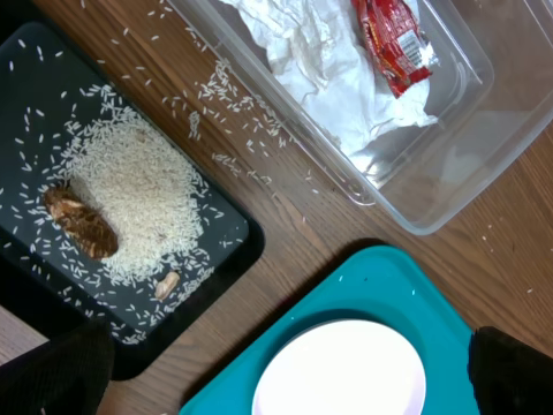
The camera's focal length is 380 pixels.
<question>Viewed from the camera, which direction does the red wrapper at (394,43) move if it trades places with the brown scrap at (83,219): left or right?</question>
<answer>Left.</answer>
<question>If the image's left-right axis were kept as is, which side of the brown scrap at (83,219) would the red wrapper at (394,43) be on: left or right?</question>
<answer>Right.</answer>
